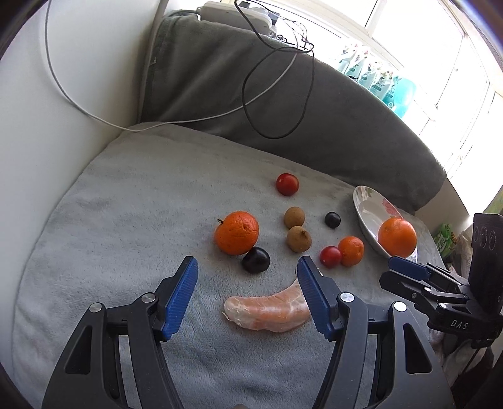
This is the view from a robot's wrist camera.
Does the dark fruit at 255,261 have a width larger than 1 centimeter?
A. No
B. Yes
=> B.
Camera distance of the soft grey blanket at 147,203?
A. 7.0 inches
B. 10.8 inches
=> A.
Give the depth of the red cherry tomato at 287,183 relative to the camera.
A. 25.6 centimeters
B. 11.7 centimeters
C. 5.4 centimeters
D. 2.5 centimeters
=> A.
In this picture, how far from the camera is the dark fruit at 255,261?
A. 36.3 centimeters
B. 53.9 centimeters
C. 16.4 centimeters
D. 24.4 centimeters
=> C.
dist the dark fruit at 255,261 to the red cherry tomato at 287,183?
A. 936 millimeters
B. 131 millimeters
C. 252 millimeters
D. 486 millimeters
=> B.
